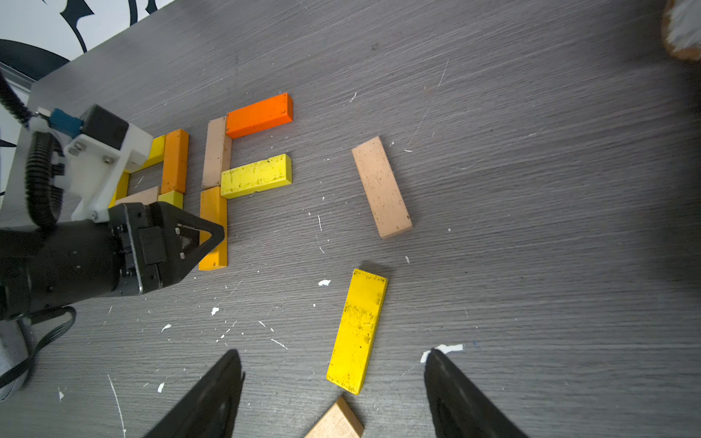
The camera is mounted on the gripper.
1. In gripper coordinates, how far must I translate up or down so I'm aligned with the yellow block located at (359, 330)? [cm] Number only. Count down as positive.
8.2
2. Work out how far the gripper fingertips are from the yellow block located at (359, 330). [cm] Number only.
11.9
